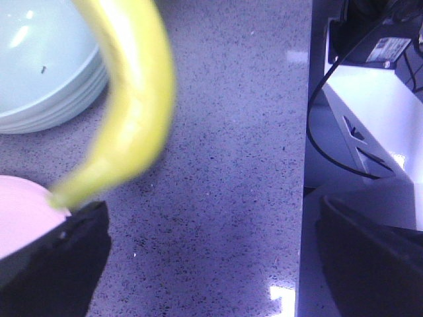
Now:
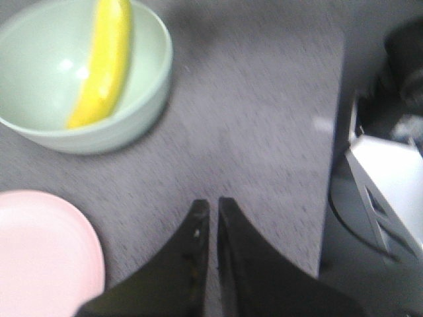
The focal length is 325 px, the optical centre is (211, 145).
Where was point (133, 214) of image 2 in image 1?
hidden
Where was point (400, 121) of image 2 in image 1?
[374, 43]
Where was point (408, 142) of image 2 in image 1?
[384, 66]
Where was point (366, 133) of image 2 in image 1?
[340, 61]
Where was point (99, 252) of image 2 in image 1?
hidden
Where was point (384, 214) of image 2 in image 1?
[363, 138]
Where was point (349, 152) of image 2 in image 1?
[325, 83]
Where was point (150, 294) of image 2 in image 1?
on the gripper
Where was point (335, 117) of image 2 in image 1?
[309, 48]
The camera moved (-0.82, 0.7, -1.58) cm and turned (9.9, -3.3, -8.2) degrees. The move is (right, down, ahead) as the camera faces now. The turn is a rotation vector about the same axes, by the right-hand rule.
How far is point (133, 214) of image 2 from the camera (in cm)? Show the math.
Match in image 1: hidden, so can't triangulate
Depth ≈ 34.6 cm
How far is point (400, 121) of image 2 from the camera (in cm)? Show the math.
Match in image 1: (374, 43)
Lens distortion: small
Corrected for the turn = (374, 43) rotated by (-9.9, 3.3, 8.2) degrees = (401, 125)
Disparity in y = 125 - 121 = 4 px, too small to triangulate
Depth ≈ 45.4 cm
